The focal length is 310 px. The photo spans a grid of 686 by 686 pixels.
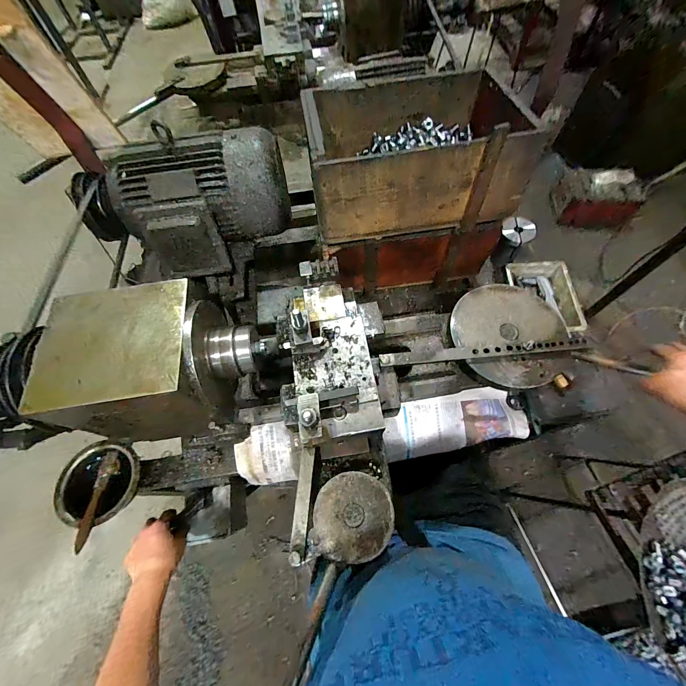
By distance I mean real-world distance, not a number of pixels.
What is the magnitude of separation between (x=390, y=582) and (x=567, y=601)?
3.873 feet

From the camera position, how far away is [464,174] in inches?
19.32

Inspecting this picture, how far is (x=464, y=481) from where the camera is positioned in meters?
0.568

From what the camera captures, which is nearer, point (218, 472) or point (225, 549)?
point (218, 472)

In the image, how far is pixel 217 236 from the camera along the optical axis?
0.557m

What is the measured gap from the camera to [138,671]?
0.350 meters

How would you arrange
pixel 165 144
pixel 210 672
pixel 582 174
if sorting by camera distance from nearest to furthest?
pixel 165 144
pixel 210 672
pixel 582 174

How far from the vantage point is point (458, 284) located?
72.0 centimetres

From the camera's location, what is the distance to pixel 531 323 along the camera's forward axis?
525mm

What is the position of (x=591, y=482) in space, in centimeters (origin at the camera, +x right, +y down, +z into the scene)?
(82.4, 46.2, 103.9)

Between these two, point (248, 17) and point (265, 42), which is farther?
point (248, 17)

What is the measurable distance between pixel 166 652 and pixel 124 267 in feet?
3.938

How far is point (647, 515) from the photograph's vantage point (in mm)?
571

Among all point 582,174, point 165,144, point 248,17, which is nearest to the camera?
point 165,144

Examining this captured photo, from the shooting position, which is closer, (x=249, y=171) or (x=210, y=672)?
(x=249, y=171)

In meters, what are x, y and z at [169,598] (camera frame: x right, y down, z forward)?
(-0.576, 0.847, 1.038)

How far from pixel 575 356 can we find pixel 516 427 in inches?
6.34

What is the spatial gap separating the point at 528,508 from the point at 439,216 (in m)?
1.192

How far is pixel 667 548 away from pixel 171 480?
0.885 m

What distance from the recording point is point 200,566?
111.0 cm

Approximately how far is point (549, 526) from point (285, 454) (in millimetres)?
1129

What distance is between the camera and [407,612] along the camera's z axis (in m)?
0.289

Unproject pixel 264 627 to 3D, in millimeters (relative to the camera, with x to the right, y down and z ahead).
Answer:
(-271, 978, 1078)
